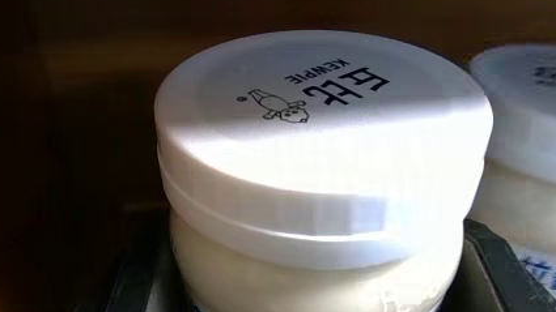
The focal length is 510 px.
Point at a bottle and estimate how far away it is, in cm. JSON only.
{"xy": [322, 153], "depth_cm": 6.7}
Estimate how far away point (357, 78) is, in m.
0.084
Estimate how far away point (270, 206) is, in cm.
6.3
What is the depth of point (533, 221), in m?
0.109
